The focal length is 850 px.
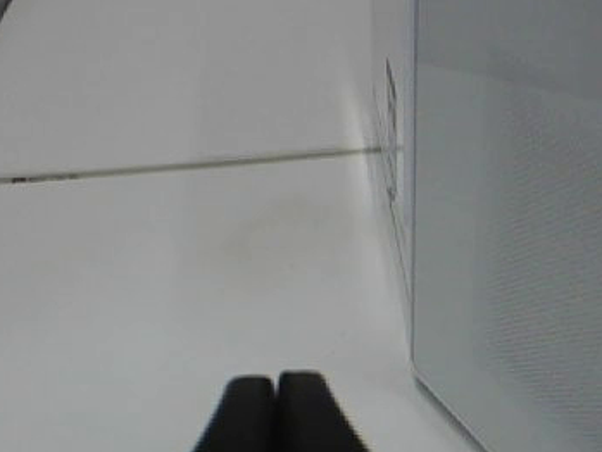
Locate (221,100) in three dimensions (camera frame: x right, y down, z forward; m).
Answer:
(-0.068, -0.106, 0.729)

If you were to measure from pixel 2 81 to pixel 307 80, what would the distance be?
0.287 metres

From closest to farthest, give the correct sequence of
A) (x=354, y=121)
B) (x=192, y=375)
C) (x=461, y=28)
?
1. (x=461, y=28)
2. (x=192, y=375)
3. (x=354, y=121)

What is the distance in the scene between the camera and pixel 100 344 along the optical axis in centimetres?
50.0

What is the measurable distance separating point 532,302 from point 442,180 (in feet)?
0.213

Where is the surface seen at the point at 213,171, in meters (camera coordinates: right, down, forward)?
(-0.067, -0.041, 0.644)

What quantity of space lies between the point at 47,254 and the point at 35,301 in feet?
0.157

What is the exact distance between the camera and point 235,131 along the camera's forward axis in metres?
0.686

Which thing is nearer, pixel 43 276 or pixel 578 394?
pixel 578 394

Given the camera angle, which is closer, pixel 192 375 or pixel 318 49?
pixel 192 375

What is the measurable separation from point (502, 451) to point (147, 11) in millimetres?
646

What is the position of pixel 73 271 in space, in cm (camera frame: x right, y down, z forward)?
(-15.1, 3.0, 56.0)

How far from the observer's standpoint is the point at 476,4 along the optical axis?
306 millimetres

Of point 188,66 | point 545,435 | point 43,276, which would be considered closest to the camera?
point 545,435

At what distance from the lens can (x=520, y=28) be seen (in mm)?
290

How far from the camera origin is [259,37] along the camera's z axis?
32.20 inches

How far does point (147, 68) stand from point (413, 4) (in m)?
0.490

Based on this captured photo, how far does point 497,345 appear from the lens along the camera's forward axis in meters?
0.367

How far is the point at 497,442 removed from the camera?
39.5 cm

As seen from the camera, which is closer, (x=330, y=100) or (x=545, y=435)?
(x=545, y=435)

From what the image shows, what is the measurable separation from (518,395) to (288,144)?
1.126ft

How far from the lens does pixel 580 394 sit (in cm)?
32.6

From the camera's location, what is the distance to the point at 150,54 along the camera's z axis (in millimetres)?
810
